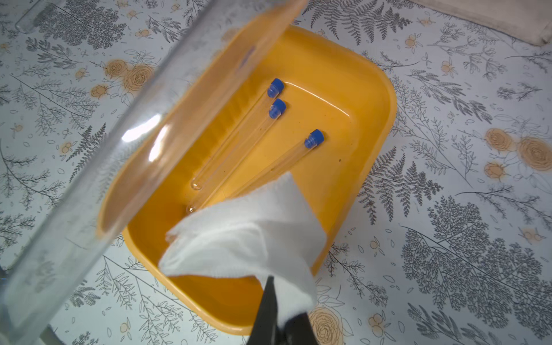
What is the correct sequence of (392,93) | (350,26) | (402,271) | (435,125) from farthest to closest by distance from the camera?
(350,26)
(435,125)
(402,271)
(392,93)

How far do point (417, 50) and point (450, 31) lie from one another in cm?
6.0

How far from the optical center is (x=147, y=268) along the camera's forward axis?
0.462ft

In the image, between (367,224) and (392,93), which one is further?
(367,224)

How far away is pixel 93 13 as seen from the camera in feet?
1.003

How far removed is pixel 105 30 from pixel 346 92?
1.216 ft

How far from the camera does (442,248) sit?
0.655ft

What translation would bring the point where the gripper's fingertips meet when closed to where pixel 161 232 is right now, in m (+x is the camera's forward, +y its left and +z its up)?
(0.081, 0.108, 0.001)

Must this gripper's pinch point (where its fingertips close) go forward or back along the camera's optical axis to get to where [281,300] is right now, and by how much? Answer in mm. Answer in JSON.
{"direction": "back", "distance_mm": 22}

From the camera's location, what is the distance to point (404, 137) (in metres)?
0.234

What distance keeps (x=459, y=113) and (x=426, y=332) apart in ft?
0.767

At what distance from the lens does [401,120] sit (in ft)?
0.788

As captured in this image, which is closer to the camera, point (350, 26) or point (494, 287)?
point (494, 287)

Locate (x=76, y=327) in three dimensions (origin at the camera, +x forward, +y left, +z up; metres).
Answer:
(0.191, 0.201, -0.141)

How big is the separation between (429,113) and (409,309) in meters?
0.211

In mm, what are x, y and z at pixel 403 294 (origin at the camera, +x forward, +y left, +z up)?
(190, -123, -110)

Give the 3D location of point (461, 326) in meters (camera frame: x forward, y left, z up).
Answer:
(0.181, -0.172, -0.134)

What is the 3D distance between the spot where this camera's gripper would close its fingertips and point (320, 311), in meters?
0.125

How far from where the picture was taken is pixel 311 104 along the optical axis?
0.246 metres

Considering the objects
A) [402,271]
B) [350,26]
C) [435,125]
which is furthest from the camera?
[350,26]

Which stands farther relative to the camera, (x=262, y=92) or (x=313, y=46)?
(x=262, y=92)

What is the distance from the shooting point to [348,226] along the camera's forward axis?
208mm

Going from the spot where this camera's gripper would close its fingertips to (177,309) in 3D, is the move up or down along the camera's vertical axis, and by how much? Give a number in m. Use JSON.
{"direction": "down", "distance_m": 0.075}

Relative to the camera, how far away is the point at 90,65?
0.278m

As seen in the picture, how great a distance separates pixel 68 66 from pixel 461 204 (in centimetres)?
53.8

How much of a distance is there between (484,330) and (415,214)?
109 mm

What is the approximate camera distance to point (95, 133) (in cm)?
24.8
